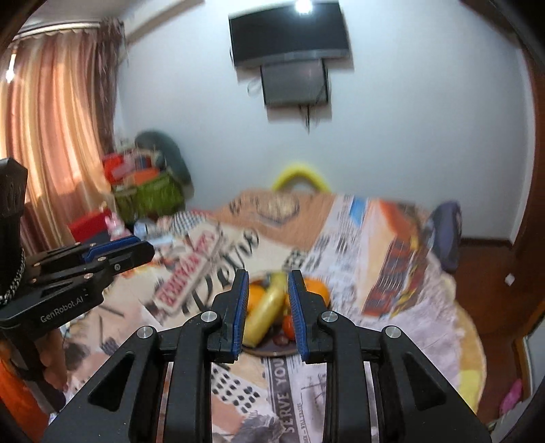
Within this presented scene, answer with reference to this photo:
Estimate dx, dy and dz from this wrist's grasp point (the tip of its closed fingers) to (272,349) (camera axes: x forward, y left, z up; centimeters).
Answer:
(14.6, -0.9, -14.6)

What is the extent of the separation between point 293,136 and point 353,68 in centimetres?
61.1

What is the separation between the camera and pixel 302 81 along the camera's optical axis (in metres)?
1.00

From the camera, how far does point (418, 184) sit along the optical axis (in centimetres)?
112.7

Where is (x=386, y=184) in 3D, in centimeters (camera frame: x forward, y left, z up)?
(121.3, -79.1, 27.2)

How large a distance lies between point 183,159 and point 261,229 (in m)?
1.31

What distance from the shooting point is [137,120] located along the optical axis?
59.65 inches

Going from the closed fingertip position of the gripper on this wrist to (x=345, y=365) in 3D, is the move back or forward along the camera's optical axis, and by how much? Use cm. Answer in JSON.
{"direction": "back", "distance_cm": 7.7}

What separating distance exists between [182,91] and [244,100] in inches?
21.30

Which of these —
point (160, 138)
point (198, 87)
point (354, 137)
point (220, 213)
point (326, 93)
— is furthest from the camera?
point (160, 138)

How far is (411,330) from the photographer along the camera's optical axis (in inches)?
10.01

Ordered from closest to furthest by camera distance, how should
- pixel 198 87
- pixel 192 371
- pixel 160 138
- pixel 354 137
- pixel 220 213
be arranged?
pixel 192 371, pixel 220 213, pixel 354 137, pixel 198 87, pixel 160 138

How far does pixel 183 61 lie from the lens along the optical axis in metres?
1.17

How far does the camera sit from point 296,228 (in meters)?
0.58

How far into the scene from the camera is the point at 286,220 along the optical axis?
609 mm

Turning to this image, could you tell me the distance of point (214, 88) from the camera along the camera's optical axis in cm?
123.0

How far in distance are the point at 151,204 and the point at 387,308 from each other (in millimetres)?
1545

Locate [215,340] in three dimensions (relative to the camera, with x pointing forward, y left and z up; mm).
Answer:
(68, 19, -42)

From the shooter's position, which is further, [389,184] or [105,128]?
[105,128]

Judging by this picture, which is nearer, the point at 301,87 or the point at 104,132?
the point at 301,87

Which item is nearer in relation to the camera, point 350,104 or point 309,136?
point 350,104

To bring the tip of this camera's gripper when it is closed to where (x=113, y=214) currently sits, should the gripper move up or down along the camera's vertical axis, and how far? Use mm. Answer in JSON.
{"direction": "up", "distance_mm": 97}

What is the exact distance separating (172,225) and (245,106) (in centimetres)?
89.8

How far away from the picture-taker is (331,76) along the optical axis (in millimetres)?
993

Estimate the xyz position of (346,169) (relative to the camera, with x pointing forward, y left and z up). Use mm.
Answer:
(1258, -516, 364)

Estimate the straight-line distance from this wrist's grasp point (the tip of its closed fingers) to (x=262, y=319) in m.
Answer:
0.18

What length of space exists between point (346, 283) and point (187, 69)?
1704 mm
